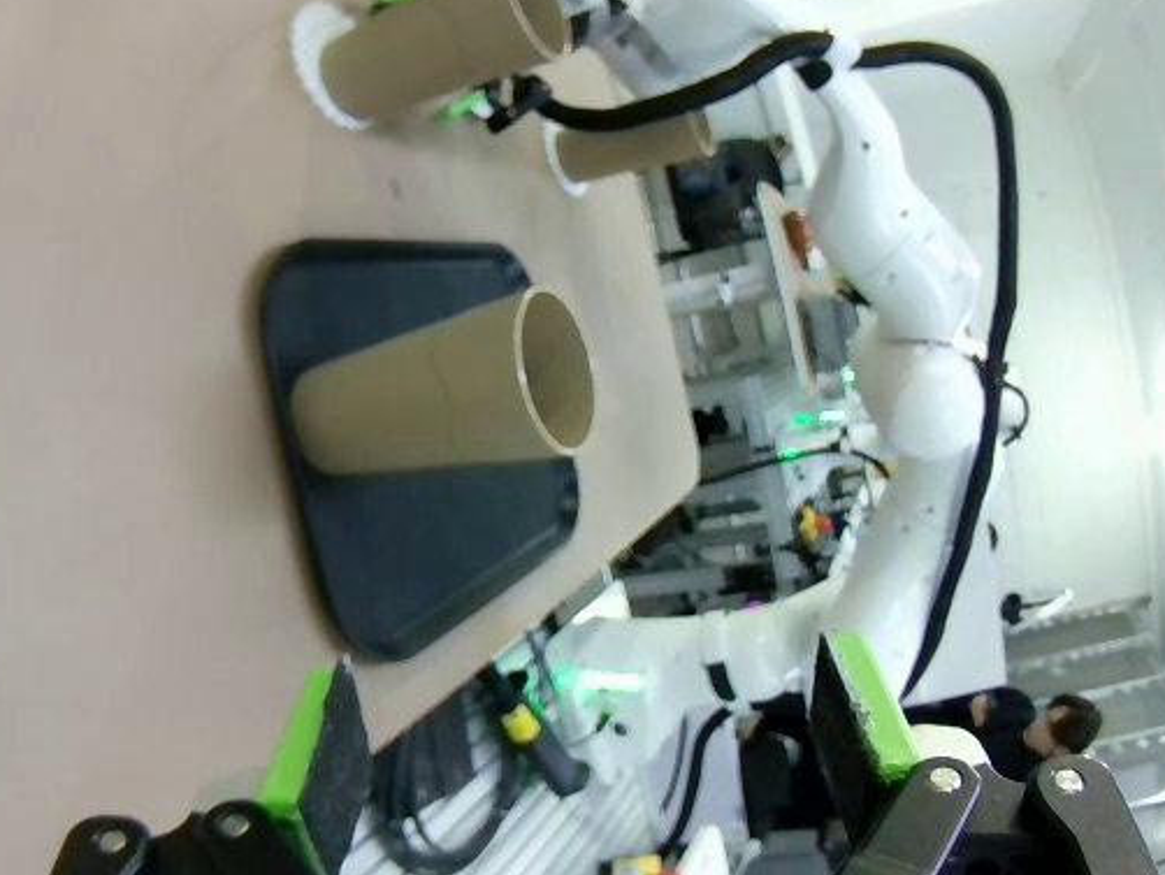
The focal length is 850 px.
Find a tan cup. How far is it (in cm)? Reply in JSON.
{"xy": [488, 384], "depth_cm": 39.2}
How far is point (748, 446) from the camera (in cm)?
242.9
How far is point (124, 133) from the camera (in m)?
0.40
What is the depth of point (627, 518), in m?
0.87
